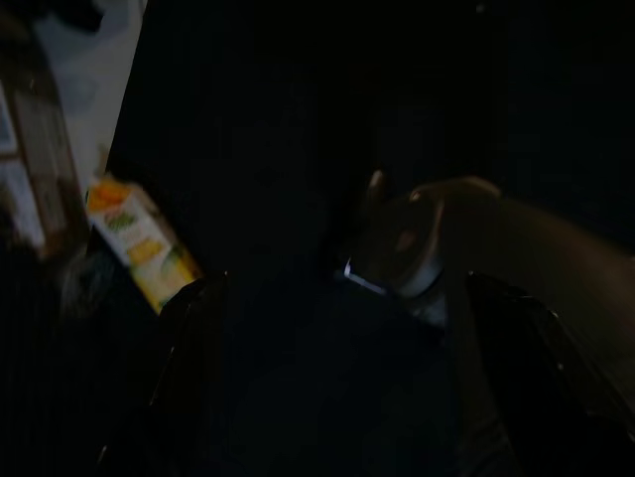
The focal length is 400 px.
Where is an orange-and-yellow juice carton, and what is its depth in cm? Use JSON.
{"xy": [139, 244], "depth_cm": 51.2}
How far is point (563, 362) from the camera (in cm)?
7.2
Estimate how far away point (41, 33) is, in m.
0.528
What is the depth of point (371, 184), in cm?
62.2
